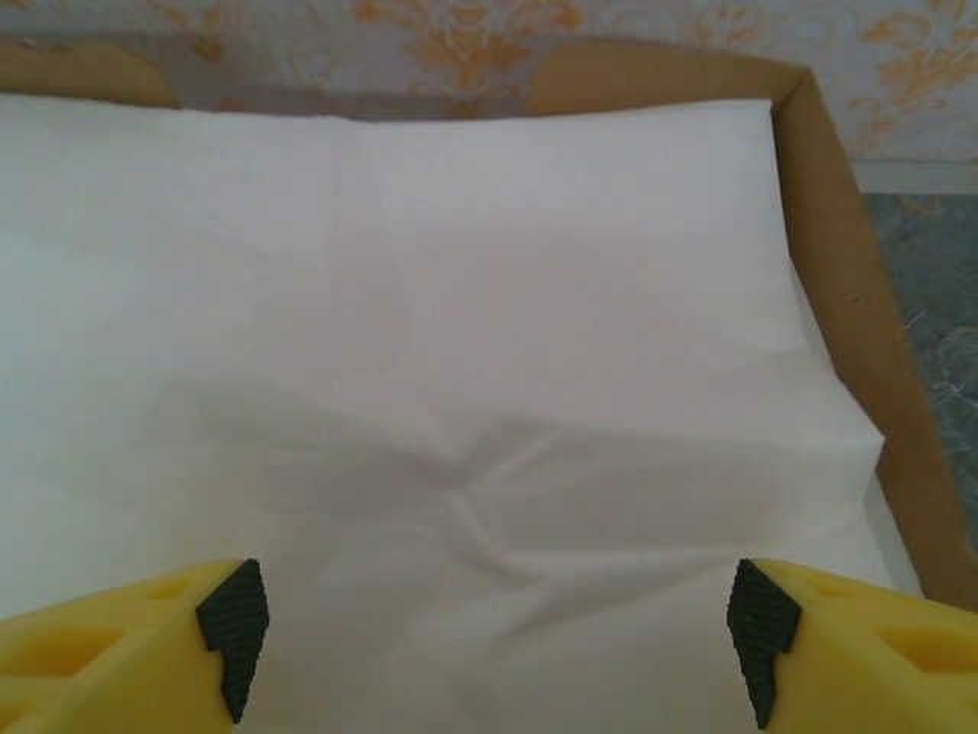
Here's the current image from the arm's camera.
find the forward offset of the white napkin at pixel (x=491, y=378) from the fingertips along the tool axis
A. 6.0 centimeters B. 3.3 centimeters
B
gripper pushed 20 centimeters where it points... still short of the shallow brown cardboard box at pixel (x=586, y=77)?
A. No B. Yes
A
Please say if the shallow brown cardboard box at pixel (x=586, y=77) is on the left or right of the tool.
A. left B. right
B
to point at the white napkin at pixel (x=491, y=378) how must the gripper move in left right and up down
Left by 0.1 centimeters / up by 1.9 centimeters
Along the tool's up/down axis, how far is the shallow brown cardboard box at pixel (x=586, y=77) from the gripper's pointing line?
A. down by 7.2 centimeters B. up by 7.2 centimeters
B
